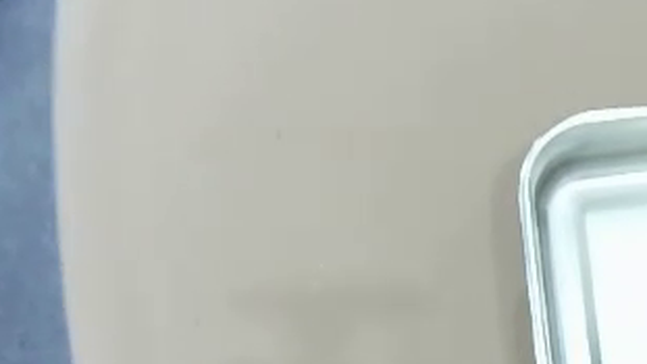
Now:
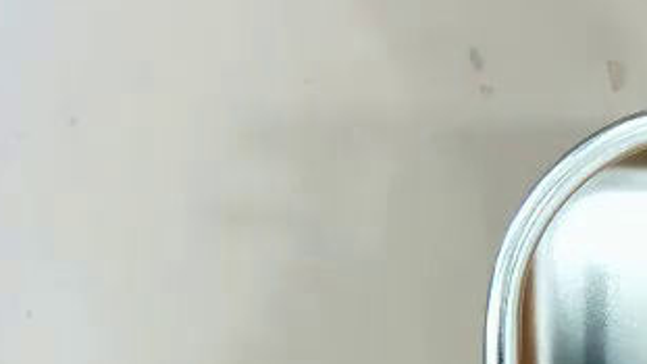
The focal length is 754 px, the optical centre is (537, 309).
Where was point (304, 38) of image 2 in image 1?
[527, 73]
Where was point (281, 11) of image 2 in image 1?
[505, 47]
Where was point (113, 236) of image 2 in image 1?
[309, 241]
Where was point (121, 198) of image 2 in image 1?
[324, 205]
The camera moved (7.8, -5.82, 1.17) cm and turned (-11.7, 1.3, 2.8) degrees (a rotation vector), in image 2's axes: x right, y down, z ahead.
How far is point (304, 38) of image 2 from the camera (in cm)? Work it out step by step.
In image 1: (527, 73)
Lens distortion: too large to triangulate
Estimated depth ≈ 29.0 cm
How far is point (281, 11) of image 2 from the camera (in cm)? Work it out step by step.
In image 1: (505, 47)
Lens distortion: too large to triangulate
Estimated depth ≈ 28.8 cm
